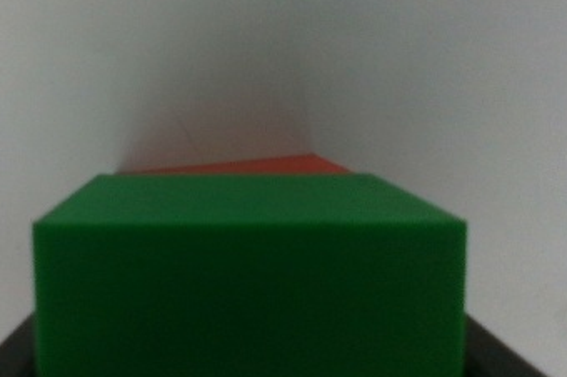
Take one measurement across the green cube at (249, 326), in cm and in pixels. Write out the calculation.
Actual span ≈ 5.6 cm
Edge pixels: (35, 326), (464, 326)
Span in pixels = 464 - 35 = 429 px
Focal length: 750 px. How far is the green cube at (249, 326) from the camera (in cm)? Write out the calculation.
Depth = focal length * actual span / span in pixels = 750 * 5.6 / 429 = 9.8 cm
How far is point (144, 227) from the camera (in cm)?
9.2
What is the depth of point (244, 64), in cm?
17.8
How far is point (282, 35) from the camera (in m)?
0.178
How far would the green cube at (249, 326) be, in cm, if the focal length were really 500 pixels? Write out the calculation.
Depth = focal length * actual span / span in pixels = 500 * 5.6 / 429 = 6.5 cm
